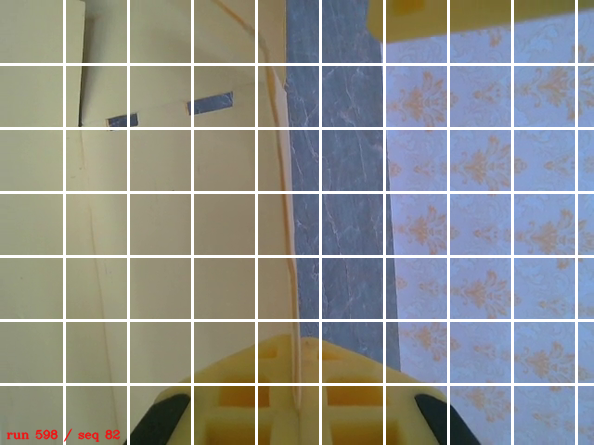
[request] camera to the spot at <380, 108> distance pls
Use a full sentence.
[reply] From where the picture was taken, the spot at <380, 108> is about 14.5 inches away.
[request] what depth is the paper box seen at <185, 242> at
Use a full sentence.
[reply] The paper box seen at <185, 242> has a depth from the camera of 6.4 inches.
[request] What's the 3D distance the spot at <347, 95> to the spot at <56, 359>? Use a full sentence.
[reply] As the crow flies, the spot at <347, 95> to the spot at <56, 359> is 10.8 inches.
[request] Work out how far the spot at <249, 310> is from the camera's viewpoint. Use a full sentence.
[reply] The distance from the camera to the spot at <249, 310> is 6.7 inches.
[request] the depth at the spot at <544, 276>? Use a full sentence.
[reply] From the lens, the spot at <544, 276> is about 14.3 inches away.
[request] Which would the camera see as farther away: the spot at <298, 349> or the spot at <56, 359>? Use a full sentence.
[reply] Of the spot at <298, 349> and the spot at <56, 359>, the more remote from the camera is the spot at <56, 359>.
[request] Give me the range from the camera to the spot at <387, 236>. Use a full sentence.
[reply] The spot at <387, 236> appears at a camera distance of 15.8 inches.
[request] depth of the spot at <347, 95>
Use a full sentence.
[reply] The estimated depth of the spot at <347, 95> from the camera is 12.4 inches.
